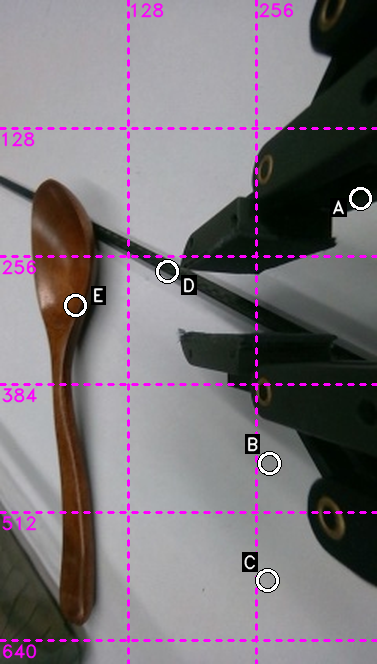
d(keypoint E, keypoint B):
9.7 centimetres
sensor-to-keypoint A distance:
6.4 centimetres
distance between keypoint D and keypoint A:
8.4 centimetres
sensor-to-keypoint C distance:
11.0 centimetres
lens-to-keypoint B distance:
11.3 centimetres
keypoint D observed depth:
13.7 centimetres
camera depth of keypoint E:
14.3 centimetres
